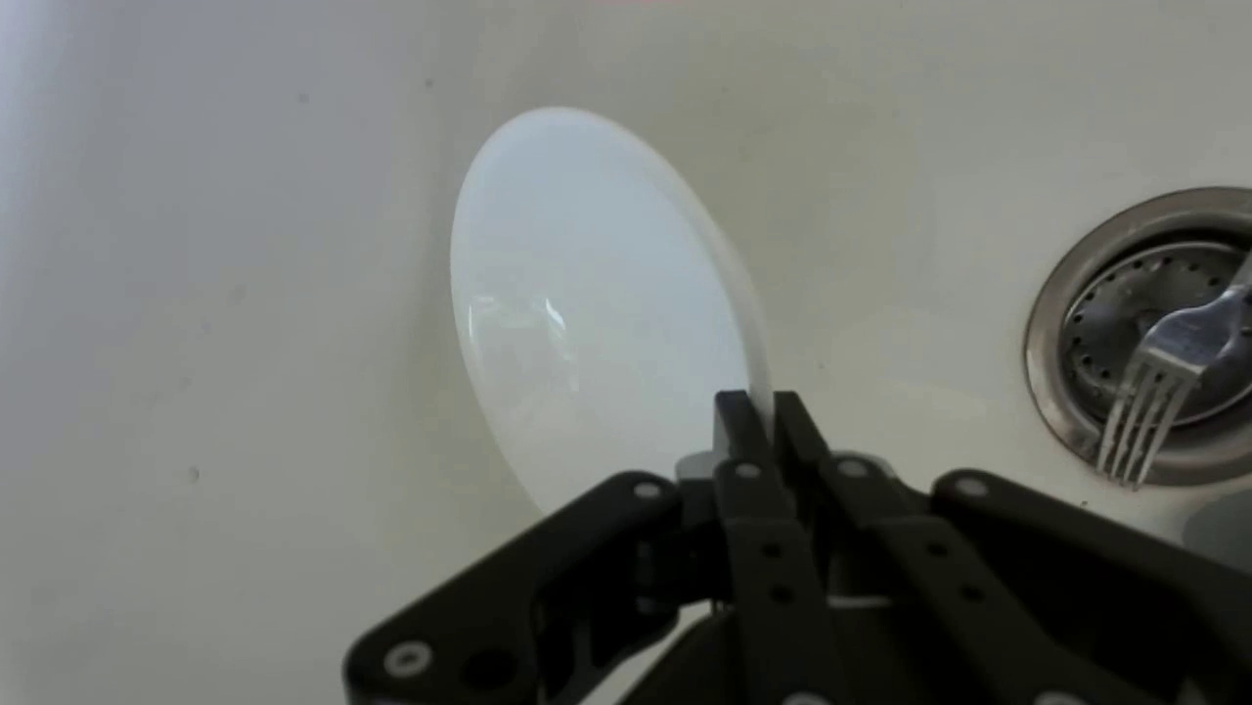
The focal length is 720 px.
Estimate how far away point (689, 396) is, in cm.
19.3
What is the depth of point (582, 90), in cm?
27.7
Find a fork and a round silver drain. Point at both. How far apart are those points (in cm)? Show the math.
Fork: at (1188, 339), depth ≈ 26.7 cm
Round silver drain: at (1154, 262), depth ≈ 26.3 cm
Gap in the image plane ≈ 3.2 cm
Depth gap = 26.7 - 26.3 = 0.4 cm
Straight-line distance = sqrt(gap in the image plane^2 + depth gap^2) = sqrt(3.2^2 + 0.4^2) = 3.2 cm
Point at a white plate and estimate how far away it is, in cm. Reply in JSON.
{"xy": [610, 329], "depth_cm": 19.9}
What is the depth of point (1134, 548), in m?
0.103
